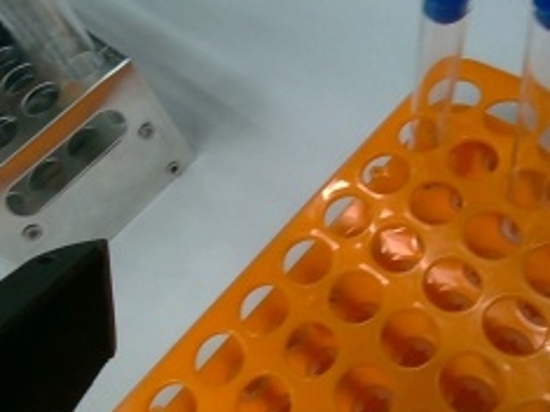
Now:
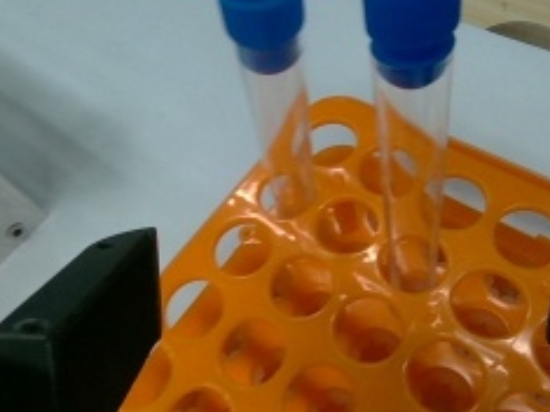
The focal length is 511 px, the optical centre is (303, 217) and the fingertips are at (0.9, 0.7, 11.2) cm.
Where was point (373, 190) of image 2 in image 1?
[496, 132]
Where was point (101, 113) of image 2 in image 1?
[240, 77]
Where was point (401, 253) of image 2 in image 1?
[518, 182]
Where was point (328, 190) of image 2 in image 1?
[458, 132]
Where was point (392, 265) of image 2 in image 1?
[507, 193]
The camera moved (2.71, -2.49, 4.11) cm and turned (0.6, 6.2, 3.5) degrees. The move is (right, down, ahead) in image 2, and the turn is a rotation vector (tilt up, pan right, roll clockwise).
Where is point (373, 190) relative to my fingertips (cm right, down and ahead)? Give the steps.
In image 1: (496, 132)
Lens distortion: small
Corrected for the turn = (496, 132) rotated by (-0.6, -6.2, -3.5) degrees = (430, 131)
Disparity in y = 131 - 190 = -59 px
Pixels from centre = 131 - 217 = -86 px
Depth = (focal length · move down - pixels from centre · move ahead) / disparity = (511 · (-2.49) - (-86) · 4.11) / (-59) = (-1272.39 - (-353.46)) / (-59) = -918.93 / (-59) = 15.6 cm
Right of the camera = (x - centre x) · depth / focal length = (373 - 303) · 15.6 / 511 = 2.1 cm
Down from the camera = (y - centre y) · depth / focal length = (190 - 217) · 15.6 / 511 = -0.8 cm
Offset = (right, down, depth) - fingertips = (2.1, -0.8, 15.6) - (0.9, 0.7, 11.2) = (1.2, -1.5, 4.4) cm
Between the fingers? no
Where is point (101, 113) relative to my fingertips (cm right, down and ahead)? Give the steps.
In image 1: (240, 77)
Lens distortion: small
Corrected for the turn = (240, 77) rotated by (-0.6, -6.2, -3.5) degrees = (175, 86)
Disparity in x = 175 - 101 = 74 px
Pixels from centre = 175 - 303 = -128 px
Depth = (focal length · move right - pixels from centre · move ahead) / disparity = (511 · 2.71 - (-128) · 4.11) / 74 = (1384.81 - (-526.08)) / 74 = 1910.89 / 74 = 25.8 cm
Right of the camera = (x - centre x) · depth / focal length = (101 - 303) · 25.8 / 511 = -10.2 cm
Down from the camera = (y - centre y) · depth / focal length = (113 - 217) · 25.8 / 511 = -5.3 cm
Offset = (right, down, depth) - fingertips = (-10.2, -5.3, 25.8) - (0.9, 0.7, 11.2) = (-11.1, -6.0, 14.6) cm
Between the fingers? no
